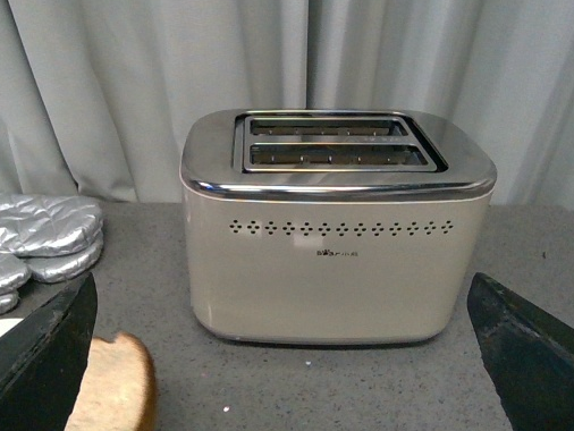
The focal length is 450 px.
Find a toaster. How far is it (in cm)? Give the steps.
Location: (332, 246)
Endpoints: (185, 227), (481, 227)
Size in pixels = 481 - 185 = 296 px
Physical size ≈ 23.3 cm
Distance from the camera = focal length * physical size / size in pixels = 450 * 23.3 / 296 = 35.4 cm
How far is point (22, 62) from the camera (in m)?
0.525
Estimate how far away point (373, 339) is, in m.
0.409
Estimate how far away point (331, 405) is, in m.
0.374
